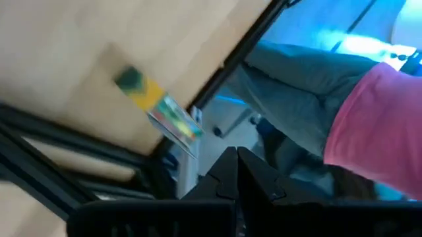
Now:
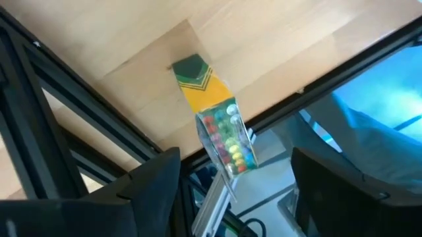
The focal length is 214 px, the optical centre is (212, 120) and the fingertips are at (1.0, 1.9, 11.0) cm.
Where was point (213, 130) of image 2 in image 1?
[163, 118]
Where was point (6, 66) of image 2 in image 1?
out of view
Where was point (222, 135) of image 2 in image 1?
[170, 120]
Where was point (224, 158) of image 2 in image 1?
[178, 134]
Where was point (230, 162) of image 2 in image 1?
[183, 136]
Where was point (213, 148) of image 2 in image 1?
[168, 131]
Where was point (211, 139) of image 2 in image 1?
[164, 125]
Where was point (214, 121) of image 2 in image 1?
[161, 112]
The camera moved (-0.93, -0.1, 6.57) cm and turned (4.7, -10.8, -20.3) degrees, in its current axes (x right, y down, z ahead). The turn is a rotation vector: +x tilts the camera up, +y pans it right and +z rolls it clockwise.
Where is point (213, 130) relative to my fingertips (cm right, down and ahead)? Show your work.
Same point in image 1: (163, 118)
Lens distortion: small
Without the rotation = (163, 118) rotated by (-4.7, 10.8, 20.3) degrees = (204, 126)
Shift in x = 204 − 213 = -9 px, too small to triangulate
Estimated depth ≈ 13.4 cm
Right of the camera = (x − centre x) × depth ÷ focal length = (213 − 212) × 13.4 ÷ 214 = 0.1 cm
Down from the camera = (y − centre y) × depth ÷ focal length = (130 − 120) × 13.4 ÷ 214 = 0.6 cm
From the fingertips = (right, down, depth) − fingertips = (0.1, 0.6, 13.4) − (1.0, 1.9, 11.0) = (-0.9, -1.3, 2.4) cm
Between the fingers? no
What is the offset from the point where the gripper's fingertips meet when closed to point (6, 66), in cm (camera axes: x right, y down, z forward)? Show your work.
Same point in image 1: out of view, so can't triangulate
Estimated depth ≈ 12.7 cm
Right of the camera ≈ -12.4 cm
Down from the camera ≈ -3.2 cm
From the fingertips = (right, down, depth) − fingertips = (-12.4, -3.2, 12.7) − (1.0, 1.9, 11.0) = (-13.4, -5.1, 1.7) cm
Between the fingers? no
